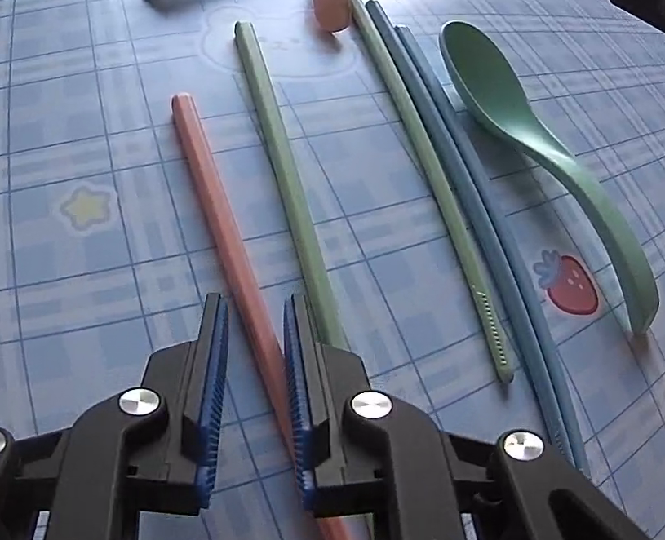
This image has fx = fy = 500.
### Compute the norm of the vector from pixel column 486, row 240 to pixel column 180, row 285. [inches] Round it.
approx. 4 in

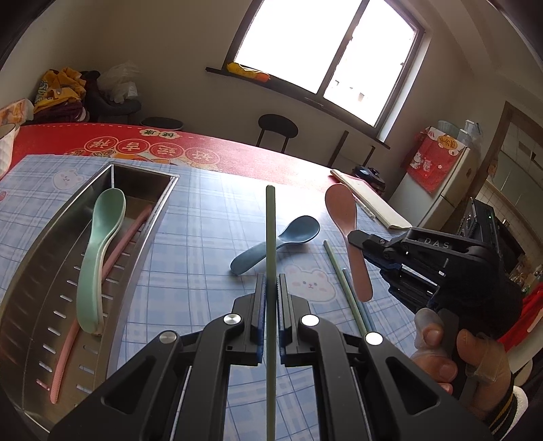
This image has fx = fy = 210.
### Compute the norm of the vector from pixel column 320, row 121 to pixel column 148, row 323. [inches] Round it.
approx. 57 in

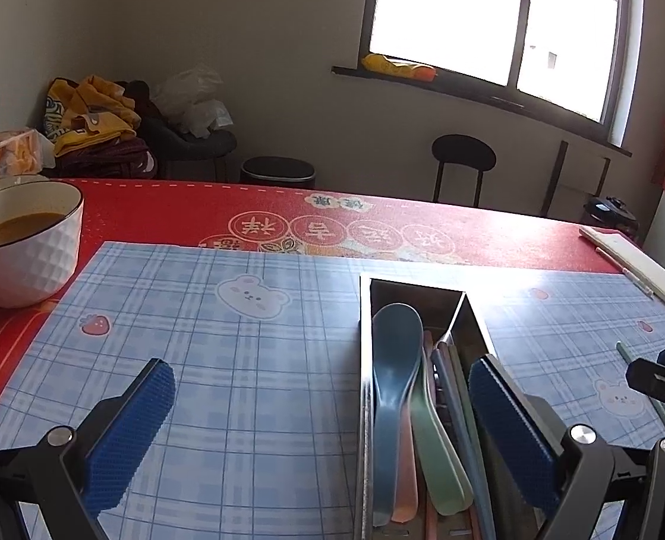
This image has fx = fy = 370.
### Compute the norm of the vector from pixel column 298, row 181 to pixel column 242, row 432. [inches] Round it.
approx. 36 in

